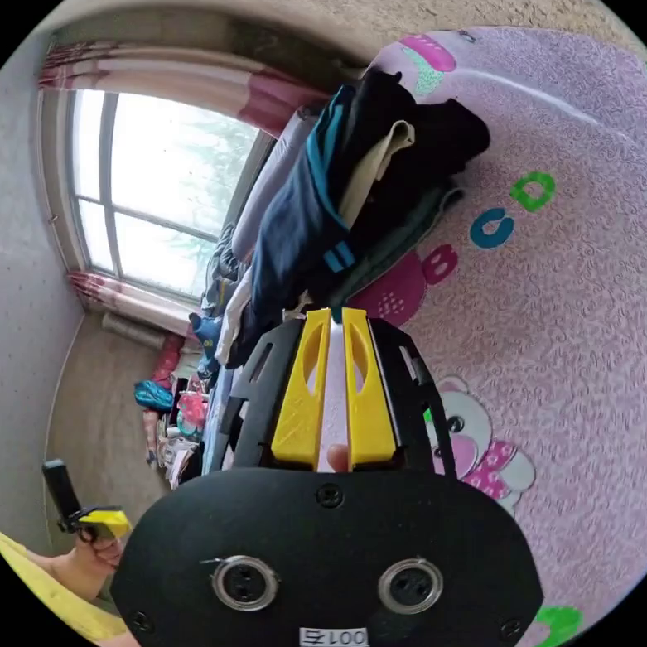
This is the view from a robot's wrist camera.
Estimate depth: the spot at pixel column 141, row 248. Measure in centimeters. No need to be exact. 211 cm, roughly.
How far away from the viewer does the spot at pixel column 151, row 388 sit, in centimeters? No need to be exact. It's roughly 239 cm from the lens.
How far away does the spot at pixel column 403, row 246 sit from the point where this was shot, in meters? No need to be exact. The spot at pixel column 403, row 246 sits about 0.27 m away.
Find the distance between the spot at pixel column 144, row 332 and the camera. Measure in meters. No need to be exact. 2.87 m.
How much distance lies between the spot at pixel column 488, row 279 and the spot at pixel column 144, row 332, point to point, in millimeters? About 3893 mm apart.
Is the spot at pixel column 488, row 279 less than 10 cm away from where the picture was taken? no
